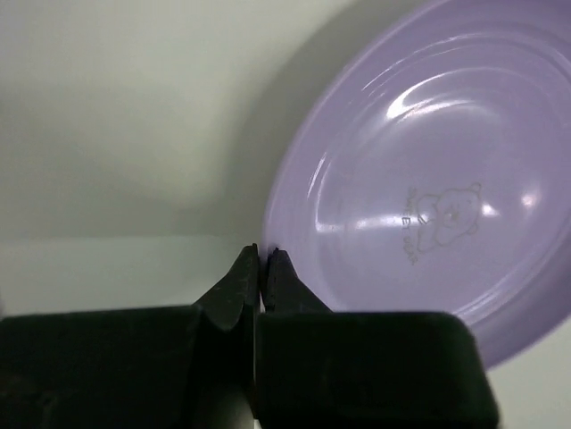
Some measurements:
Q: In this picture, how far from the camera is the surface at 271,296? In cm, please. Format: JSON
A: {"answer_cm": 9.3}
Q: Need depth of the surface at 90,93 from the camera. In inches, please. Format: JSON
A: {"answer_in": 4.8}
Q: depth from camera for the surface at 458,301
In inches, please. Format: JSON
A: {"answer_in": 7.3}
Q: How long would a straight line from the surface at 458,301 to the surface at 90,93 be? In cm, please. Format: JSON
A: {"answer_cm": 19.4}
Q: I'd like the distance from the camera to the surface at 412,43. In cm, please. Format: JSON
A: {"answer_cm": 12.5}
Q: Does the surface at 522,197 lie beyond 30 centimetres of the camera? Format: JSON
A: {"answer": false}
